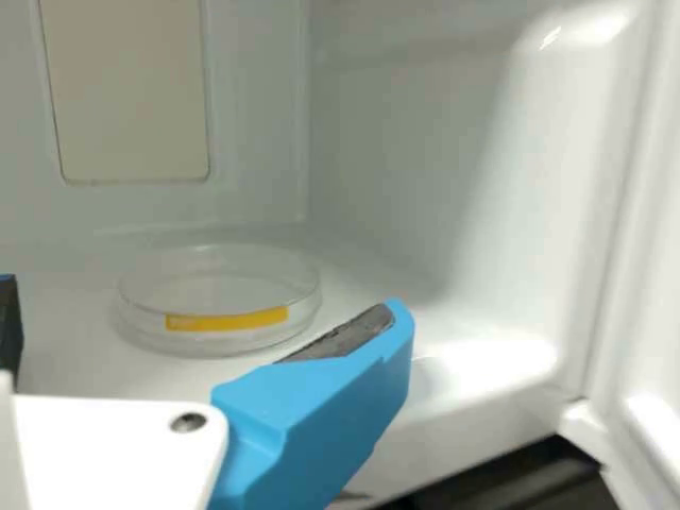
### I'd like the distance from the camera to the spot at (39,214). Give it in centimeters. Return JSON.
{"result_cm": 36.5}

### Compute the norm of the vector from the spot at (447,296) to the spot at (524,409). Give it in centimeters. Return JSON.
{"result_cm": 8.7}

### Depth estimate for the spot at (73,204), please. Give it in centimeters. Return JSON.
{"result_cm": 37.3}

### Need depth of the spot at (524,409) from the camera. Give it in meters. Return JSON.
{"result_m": 0.193}

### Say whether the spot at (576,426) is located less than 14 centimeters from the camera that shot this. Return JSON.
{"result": false}

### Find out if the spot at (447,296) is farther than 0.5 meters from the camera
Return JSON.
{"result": false}

